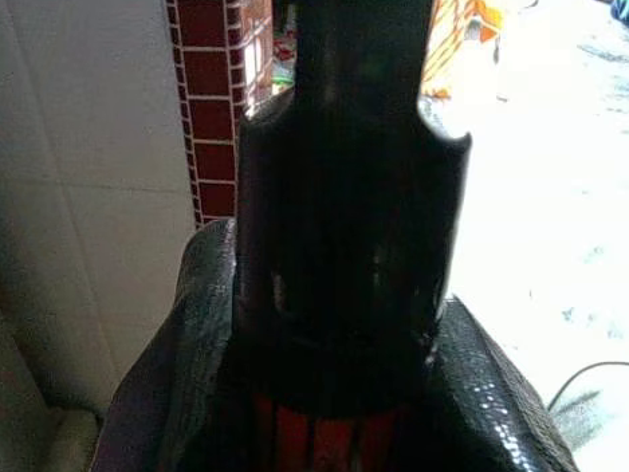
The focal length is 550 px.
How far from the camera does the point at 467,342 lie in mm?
67

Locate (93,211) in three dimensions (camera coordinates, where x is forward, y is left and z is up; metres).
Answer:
(0.699, 0.290, 0.033)

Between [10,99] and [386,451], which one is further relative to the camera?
[10,99]

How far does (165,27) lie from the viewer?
543mm

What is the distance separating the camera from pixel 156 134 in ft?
2.020

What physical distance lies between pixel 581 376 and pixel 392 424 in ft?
3.817

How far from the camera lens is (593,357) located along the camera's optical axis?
3.683 ft

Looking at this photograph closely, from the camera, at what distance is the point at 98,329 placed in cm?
83.1

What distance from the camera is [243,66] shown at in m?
0.559

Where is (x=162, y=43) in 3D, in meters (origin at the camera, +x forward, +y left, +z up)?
(0.553, 0.156, 0.198)

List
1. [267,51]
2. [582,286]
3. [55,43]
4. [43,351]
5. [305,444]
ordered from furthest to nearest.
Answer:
1. [582,286]
2. [43,351]
3. [267,51]
4. [55,43]
5. [305,444]

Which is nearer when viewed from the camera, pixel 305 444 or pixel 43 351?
pixel 305 444

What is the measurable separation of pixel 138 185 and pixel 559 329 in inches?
36.91

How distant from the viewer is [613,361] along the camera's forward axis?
1116 millimetres

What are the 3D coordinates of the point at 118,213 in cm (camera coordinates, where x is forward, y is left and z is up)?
(69.4, 25.4, 2.9)

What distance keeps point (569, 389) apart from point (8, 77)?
3.455 feet

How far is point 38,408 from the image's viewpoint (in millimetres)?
794

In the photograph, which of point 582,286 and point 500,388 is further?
point 582,286

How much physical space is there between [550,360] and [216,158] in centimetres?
83.6

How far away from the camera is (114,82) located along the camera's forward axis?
0.587 m

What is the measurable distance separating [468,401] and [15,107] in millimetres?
698

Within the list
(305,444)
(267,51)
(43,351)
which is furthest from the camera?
(43,351)
